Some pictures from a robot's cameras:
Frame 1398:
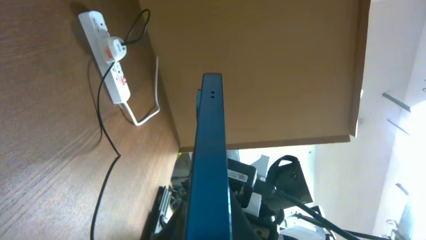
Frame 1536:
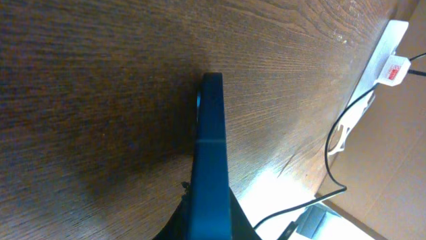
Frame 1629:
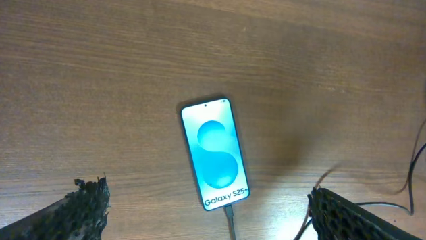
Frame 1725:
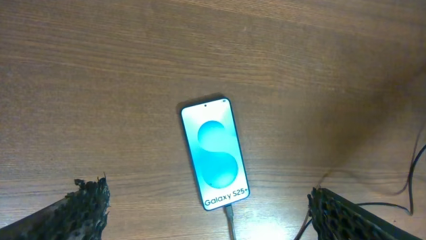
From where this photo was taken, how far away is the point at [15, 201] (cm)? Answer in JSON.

{"result_cm": 26.8}

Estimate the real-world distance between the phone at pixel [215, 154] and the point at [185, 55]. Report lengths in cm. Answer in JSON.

{"result_cm": 14.8}

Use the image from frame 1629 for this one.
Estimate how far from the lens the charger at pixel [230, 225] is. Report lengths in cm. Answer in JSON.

{"result_cm": 34.3}

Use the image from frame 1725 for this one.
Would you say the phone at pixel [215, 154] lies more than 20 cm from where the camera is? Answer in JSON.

{"result": true}

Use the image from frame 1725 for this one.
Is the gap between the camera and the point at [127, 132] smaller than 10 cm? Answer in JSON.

{"result": false}

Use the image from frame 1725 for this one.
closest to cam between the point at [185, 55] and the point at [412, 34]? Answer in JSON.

{"result": "point at [185, 55]"}

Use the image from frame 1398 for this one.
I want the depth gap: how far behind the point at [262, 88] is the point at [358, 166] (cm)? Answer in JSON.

{"result_cm": 201.6}

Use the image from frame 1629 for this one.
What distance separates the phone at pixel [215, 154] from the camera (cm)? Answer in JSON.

{"result_cm": 32.1}

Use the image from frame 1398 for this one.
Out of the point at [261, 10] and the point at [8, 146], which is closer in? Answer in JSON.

{"result": "point at [8, 146]"}

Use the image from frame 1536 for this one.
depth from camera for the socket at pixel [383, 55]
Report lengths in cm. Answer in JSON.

{"result_cm": 39.3}

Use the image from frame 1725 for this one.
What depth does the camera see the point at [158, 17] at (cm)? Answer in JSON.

{"result_cm": 30.3}

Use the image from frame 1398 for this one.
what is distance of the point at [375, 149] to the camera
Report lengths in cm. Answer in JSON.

{"result_cm": 276.2}

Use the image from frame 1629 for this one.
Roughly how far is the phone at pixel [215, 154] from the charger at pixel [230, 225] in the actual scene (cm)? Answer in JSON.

{"result_cm": 12.0}

